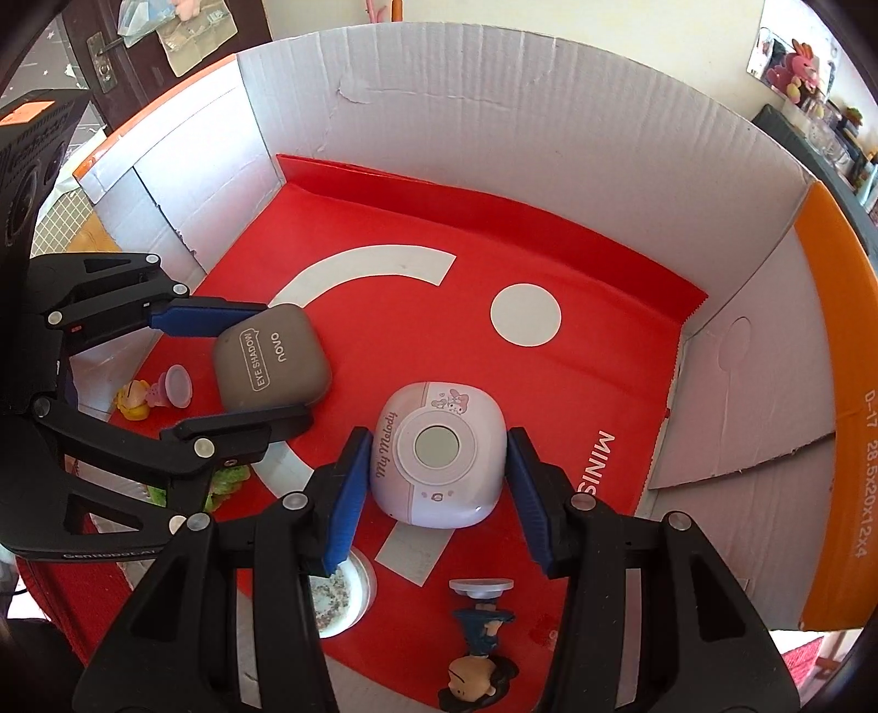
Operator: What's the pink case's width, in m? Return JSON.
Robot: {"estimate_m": 0.042}
